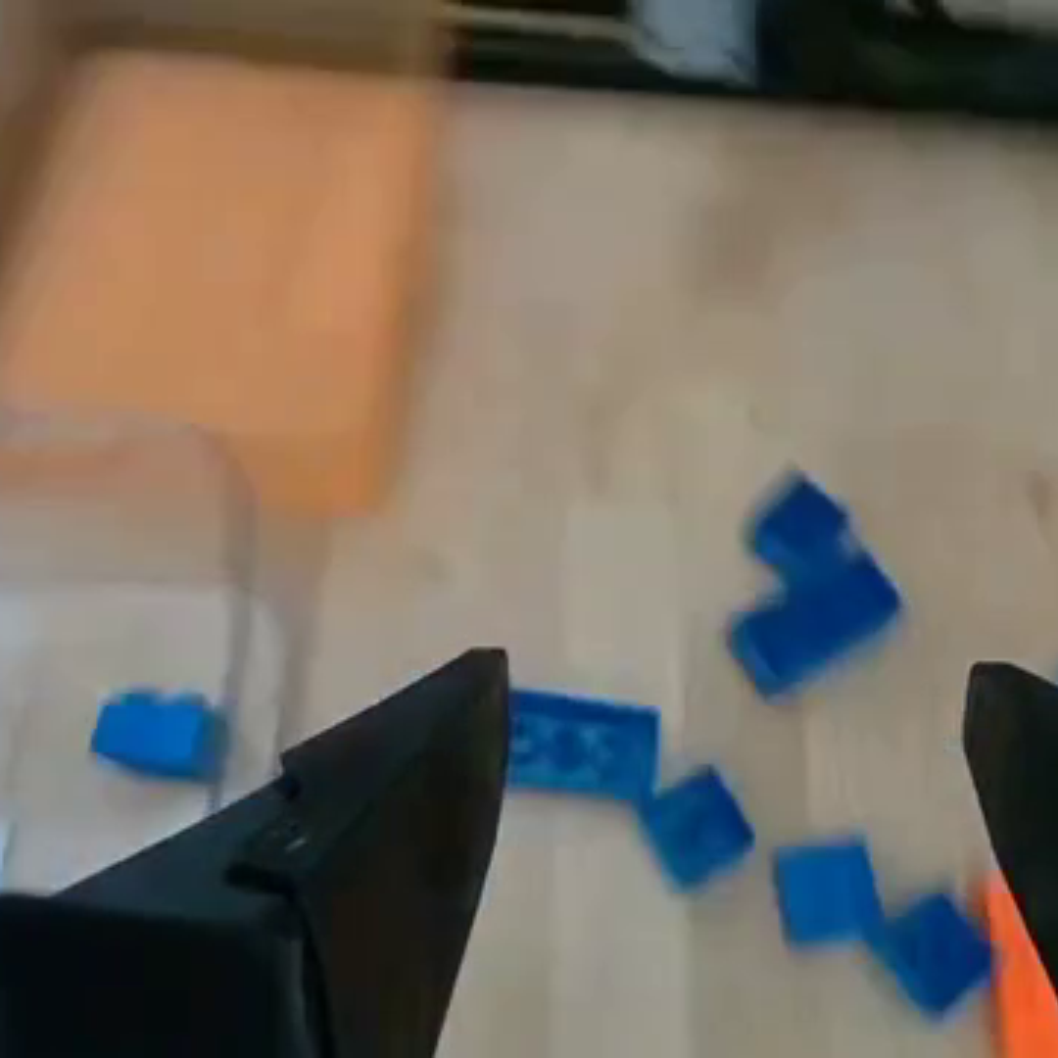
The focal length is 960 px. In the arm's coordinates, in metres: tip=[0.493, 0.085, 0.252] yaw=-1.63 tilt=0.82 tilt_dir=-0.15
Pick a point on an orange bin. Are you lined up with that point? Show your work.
Orange bin: pixel (204, 251)
Going straight down, the gripper lands at: (629, 915)
Error right in the picture ≈ -0.194 m
Error up in the picture ≈ 0.268 m
Picture right, in the arm's axes = (cos(yaw), sin(yaw)) = (cos(-1.63), sin(-1.63)) = (-0.059, -0.998)
Picture up, in the arm's axes = (-sin(yaw), cos(yaw)) = (0.998, -0.059)
Move = error right × picture right + error up × picture up = -0.194 × (-0.059, -0.998) + 0.268 × (0.998, -0.059) = (0.279, 0.178) m
New position = tip + move = (0.493, 0.085) + (0.279, 0.178) = (0.772, 0.263) m
Length of the move = √(0.279² + 0.178²) = 0.331 m
Lined up (within 0.02 m)? 0.331 ≥ 0.02, so no
